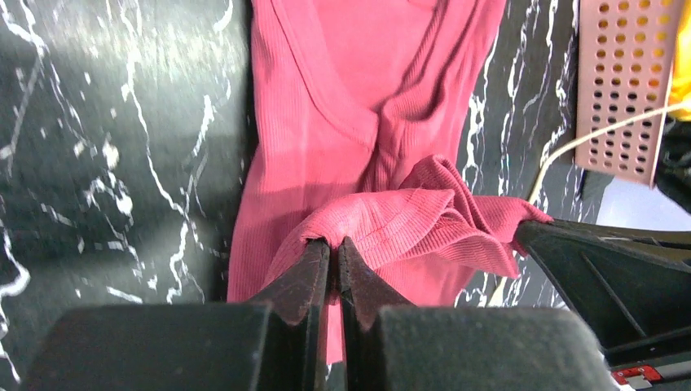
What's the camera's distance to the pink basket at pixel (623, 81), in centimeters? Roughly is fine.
36 centimeters, roughly.
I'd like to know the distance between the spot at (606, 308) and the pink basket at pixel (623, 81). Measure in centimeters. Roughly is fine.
29 centimeters
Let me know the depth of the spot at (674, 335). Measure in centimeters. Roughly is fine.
I'd estimate 17 centimeters.
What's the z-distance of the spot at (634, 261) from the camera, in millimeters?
178 millimeters or so.
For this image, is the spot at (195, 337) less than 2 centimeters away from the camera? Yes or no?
No
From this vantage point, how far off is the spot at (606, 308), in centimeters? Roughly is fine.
That's 19 centimeters.
